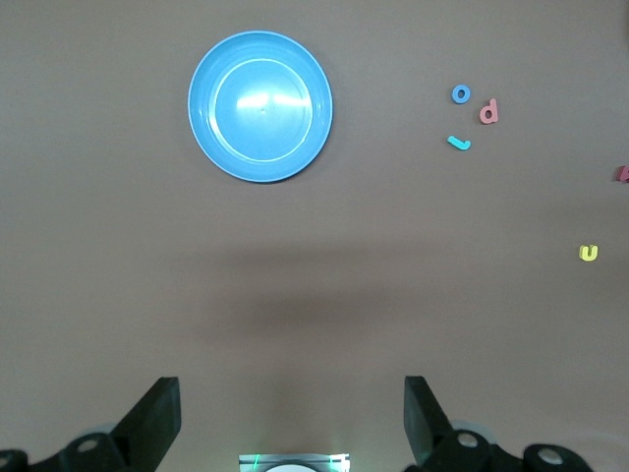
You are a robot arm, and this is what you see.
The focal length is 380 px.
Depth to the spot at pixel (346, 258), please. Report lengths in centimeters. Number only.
58.8

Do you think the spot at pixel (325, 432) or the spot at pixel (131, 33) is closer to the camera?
spot at pixel (131, 33)

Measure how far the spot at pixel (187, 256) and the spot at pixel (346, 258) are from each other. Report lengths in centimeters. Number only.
24.5

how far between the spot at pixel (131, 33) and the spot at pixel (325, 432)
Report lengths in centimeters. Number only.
68.4

